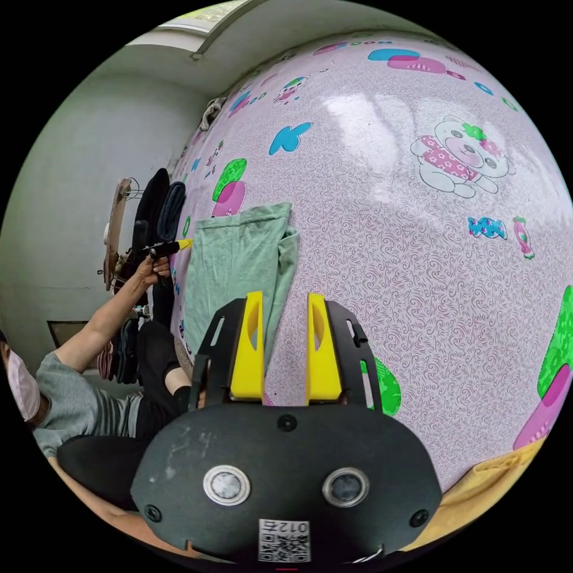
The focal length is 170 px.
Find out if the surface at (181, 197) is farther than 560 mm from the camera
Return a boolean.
true
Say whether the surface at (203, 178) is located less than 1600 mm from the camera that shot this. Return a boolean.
true
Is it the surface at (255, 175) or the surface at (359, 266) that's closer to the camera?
surface at (359, 266)
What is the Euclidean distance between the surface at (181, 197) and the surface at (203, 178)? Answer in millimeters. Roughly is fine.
315
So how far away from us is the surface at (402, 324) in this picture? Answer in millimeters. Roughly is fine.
211
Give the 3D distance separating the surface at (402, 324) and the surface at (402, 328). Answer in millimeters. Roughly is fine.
5
